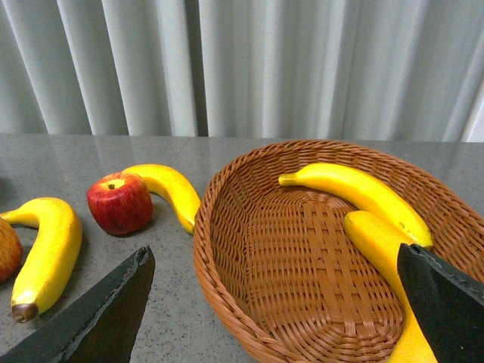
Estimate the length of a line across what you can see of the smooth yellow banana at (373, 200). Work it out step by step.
Actual size: about 15.4 cm
Edge pixels: (301, 169), (424, 222)
Apparent size = sqrt((424 - 301)^2 + (222 - 169)^2) = 134 px
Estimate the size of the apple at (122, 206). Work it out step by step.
Actual size: about 7.4 cm
Edge pixels: (107, 175), (134, 231)
Apparent size = sqrt((134 - 107)^2 + (231 - 175)^2) = 62 px
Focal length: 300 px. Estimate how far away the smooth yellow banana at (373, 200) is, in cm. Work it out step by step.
Distance from the camera = focal length * actual size / apparent size = 300 * 15.4 / 134 = 34.5 cm
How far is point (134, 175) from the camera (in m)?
0.362
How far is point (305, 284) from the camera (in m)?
0.270
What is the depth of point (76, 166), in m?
0.510
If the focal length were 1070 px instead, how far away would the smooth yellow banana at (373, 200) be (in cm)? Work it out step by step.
Distance from the camera = focal length * actual size / apparent size = 1070 * 15.4 / 134 = 123.0 cm
